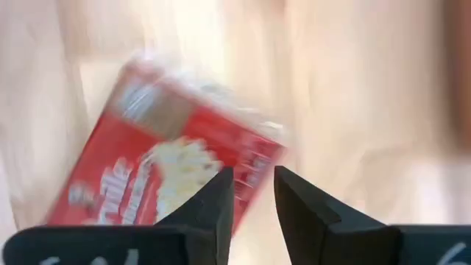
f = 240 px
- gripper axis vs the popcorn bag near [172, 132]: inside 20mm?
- No.
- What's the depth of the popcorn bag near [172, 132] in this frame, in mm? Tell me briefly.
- Estimated at 149mm.
